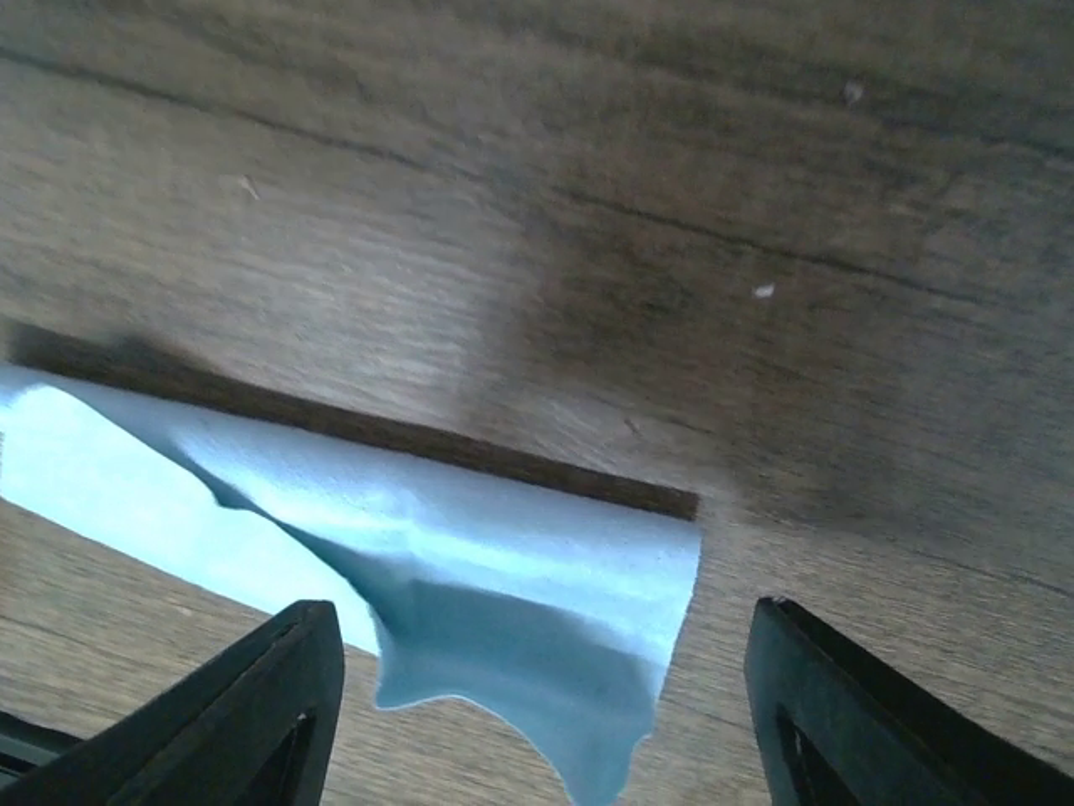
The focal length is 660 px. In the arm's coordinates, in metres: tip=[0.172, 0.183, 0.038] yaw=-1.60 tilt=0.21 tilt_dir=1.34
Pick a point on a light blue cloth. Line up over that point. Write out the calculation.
Light blue cloth: at (531, 603)
Where the gripper would land: (567, 559)
Gap right in the image ≈ -0.008 m
Gap up in the image ≈ -0.016 m
Image right, in the arm's axes = (cos(yaw), sin(yaw)) = (cos(-1.60), sin(-1.60)) = (-0.029, -1.000)
Image up, in the arm's axes = (-sin(yaw), cos(yaw)) = (1.000, -0.029)
Move = gap right * image right + gap up * image up = -0.008 * (-0.029, -1.000) + (-0.016) * (1.000, -0.029) = (-0.016, 0.008) m
Target = tip + move = (0.172, 0.183) + (-0.016, 0.008) = (0.156, 0.191) m
Distance to move = sqrt((-0.016)^2 + 0.008^2) = 0.018 m
Already lined up (within 0.02 m)? 0.018 < 0.02, so yes
